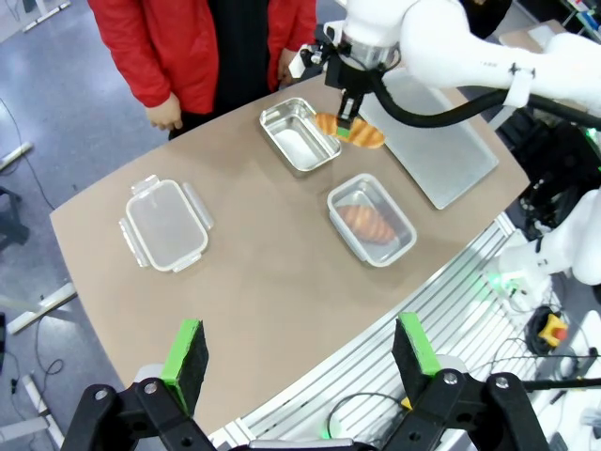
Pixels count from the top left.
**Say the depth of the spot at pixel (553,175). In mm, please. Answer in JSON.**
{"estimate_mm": 1713}

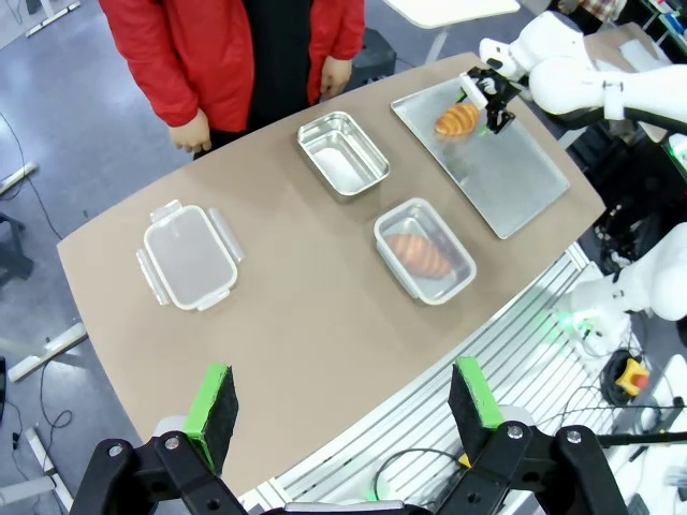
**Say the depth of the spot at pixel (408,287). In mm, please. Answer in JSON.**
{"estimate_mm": 708}

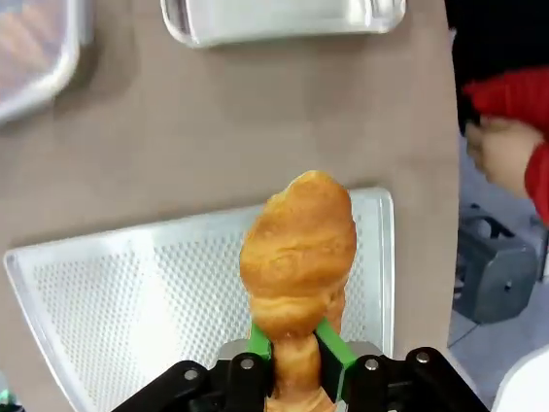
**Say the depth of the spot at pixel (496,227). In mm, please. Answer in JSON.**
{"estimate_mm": 1136}

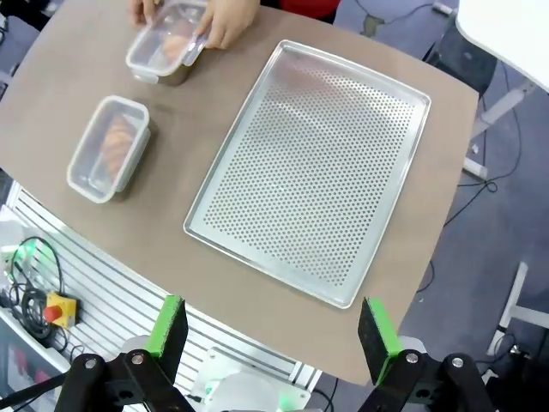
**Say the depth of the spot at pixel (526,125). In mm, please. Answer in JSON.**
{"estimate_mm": 1308}

